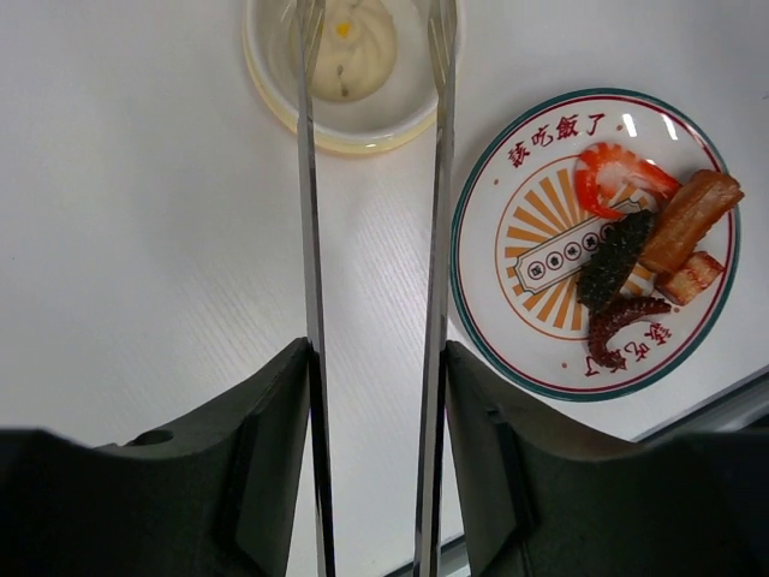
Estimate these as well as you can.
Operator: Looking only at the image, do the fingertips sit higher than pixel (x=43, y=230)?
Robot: no
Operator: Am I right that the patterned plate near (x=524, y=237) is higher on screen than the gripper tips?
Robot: yes
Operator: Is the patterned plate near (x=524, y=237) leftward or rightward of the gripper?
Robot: right
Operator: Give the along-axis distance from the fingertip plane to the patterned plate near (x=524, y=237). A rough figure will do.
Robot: 15 centimeters
